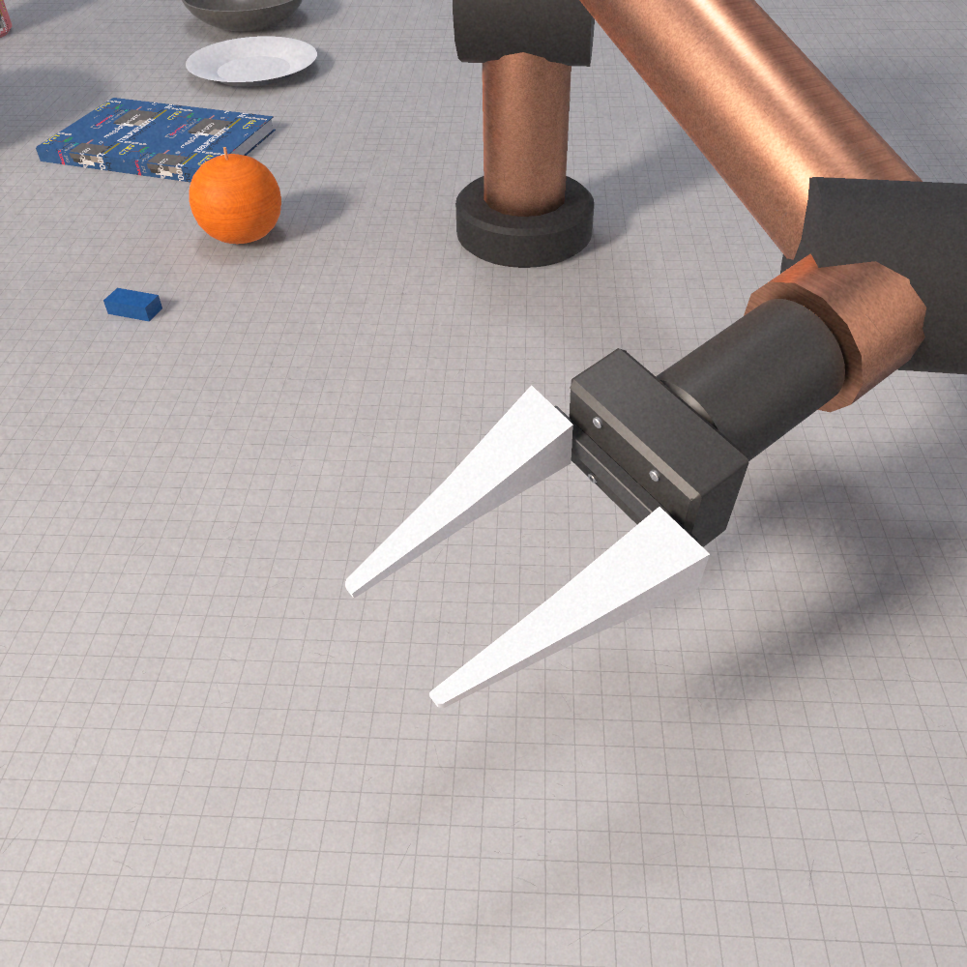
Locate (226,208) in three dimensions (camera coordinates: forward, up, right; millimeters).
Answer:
(743, 223, -208)

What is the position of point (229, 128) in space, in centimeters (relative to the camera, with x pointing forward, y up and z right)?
(93.6, 36.3, -25.9)

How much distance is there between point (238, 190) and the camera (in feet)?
2.43

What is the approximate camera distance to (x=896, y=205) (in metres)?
0.41

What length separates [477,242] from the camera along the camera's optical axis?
2.472 ft

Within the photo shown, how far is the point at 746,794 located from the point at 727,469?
162mm

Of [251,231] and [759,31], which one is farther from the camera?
[251,231]

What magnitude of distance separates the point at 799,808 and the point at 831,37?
105.9 centimetres

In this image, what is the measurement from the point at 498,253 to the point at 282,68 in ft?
1.71

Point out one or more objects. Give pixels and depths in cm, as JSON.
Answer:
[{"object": "bowl", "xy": [245, 16], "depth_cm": 114.7}, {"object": "block", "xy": [132, 304], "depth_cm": 70.2}]

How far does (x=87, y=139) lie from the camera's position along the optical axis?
0.92 meters

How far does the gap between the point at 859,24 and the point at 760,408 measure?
3.412 feet

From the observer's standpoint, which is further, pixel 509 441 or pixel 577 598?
pixel 509 441

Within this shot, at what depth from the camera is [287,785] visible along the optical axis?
0.42m

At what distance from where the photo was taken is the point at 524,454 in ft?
1.26

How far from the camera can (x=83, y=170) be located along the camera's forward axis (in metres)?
0.90

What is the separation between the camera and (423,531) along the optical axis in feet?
1.23

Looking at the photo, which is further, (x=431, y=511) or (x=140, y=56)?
(x=140, y=56)
